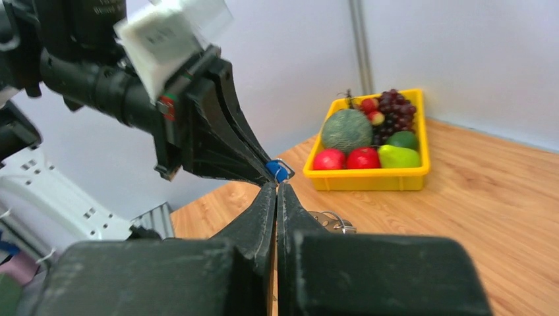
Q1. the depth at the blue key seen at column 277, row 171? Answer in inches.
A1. The camera is 10 inches from the blue key seen at column 277, row 171.

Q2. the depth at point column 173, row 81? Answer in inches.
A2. The camera is 7 inches from point column 173, row 81.

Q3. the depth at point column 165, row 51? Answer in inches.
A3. The camera is 7 inches from point column 165, row 51.

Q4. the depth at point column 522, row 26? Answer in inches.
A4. The camera is 20 inches from point column 522, row 26.

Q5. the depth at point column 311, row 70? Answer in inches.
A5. The camera is 33 inches from point column 311, row 70.

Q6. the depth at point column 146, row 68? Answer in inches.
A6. The camera is 7 inches from point column 146, row 68.

